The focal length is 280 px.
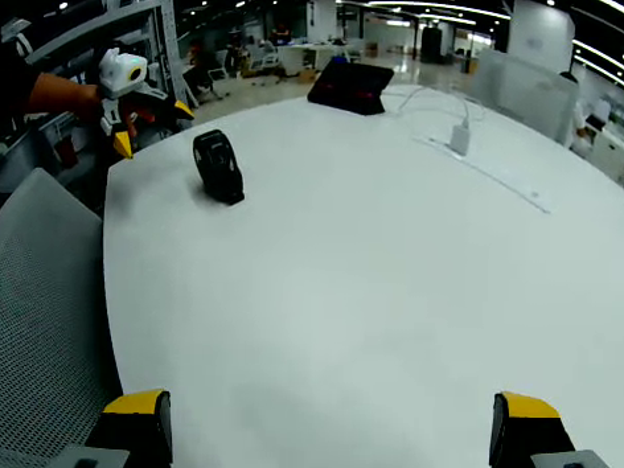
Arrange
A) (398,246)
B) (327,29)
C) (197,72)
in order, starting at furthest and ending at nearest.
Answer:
1. (327,29)
2. (197,72)
3. (398,246)

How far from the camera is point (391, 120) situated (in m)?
0.540

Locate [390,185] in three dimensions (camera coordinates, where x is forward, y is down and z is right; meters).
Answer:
(0.356, -0.065, 0.103)

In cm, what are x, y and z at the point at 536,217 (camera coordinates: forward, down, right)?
(29.8, -3.1, 30.9)

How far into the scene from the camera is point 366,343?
20.0 centimetres

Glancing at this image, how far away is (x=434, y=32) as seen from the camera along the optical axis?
13.388ft

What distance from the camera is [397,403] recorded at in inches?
6.38

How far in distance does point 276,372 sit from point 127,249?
261 millimetres

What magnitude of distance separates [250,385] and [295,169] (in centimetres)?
29.9

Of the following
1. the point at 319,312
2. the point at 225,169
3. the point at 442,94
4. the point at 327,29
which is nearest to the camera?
the point at 319,312

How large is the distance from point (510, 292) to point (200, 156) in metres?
0.412

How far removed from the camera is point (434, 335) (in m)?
0.199

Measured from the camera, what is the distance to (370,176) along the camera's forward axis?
1.224 ft

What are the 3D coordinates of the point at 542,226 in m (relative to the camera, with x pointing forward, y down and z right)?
(0.285, -0.017, 0.310)

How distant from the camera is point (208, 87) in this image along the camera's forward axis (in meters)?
3.857

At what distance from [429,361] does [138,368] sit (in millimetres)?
244

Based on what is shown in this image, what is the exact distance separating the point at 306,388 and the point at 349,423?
0.041 meters

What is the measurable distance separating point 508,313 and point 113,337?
38.0 centimetres

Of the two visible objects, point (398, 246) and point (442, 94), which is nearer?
point (398, 246)

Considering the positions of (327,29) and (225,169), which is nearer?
(225,169)

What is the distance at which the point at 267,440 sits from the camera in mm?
150

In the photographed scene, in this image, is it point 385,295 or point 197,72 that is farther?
point 197,72

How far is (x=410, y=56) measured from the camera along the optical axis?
4.514m
